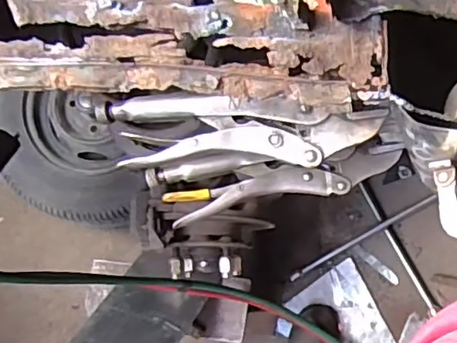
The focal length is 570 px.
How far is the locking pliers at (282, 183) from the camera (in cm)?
48.4
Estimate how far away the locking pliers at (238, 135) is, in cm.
41.4
